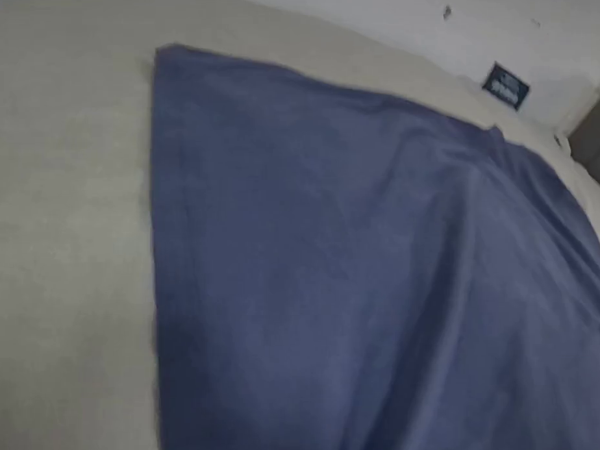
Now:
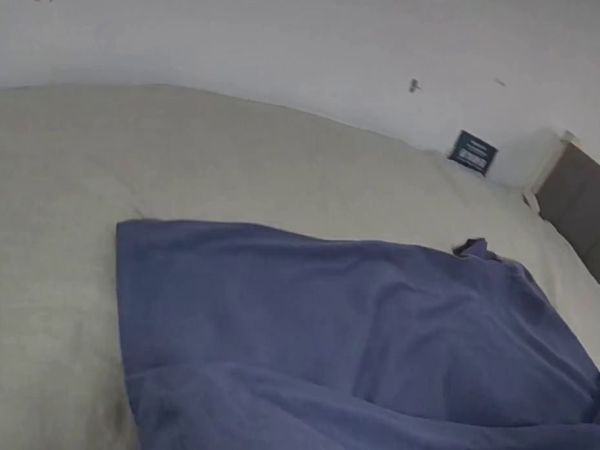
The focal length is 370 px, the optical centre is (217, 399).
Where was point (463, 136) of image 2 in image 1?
[496, 68]
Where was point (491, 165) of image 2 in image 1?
[523, 101]
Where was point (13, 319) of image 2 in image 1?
[35, 131]
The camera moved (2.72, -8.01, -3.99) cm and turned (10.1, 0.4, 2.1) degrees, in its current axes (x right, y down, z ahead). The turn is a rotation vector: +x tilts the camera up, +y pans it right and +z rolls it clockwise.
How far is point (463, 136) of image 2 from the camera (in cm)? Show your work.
In image 1: (496, 68)
Lens distortion: too large to triangulate
Estimated depth ≈ 78.6 cm
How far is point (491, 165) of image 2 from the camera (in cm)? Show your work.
In image 1: (523, 101)
Lens distortion: too large to triangulate
Estimated depth ≈ 84.8 cm
